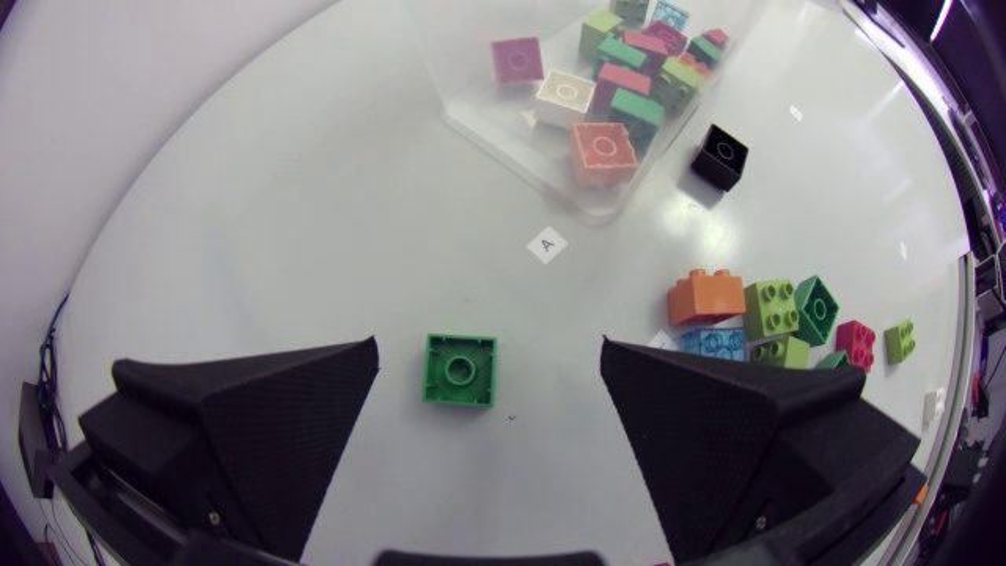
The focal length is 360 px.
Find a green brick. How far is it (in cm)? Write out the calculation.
Pixel: (459, 354)
Edge pixels: (426, 368), (493, 372)
Span in pixels = √((493 - 426)² + (372 - 368)²) = 67 px
True span ≈ 3.1 cm
Depth = focal length · true span / span in pixels = 360 · 3.1 / 67 = 16.7 cm
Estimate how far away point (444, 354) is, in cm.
16.1
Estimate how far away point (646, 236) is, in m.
0.19
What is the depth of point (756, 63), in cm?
24.9
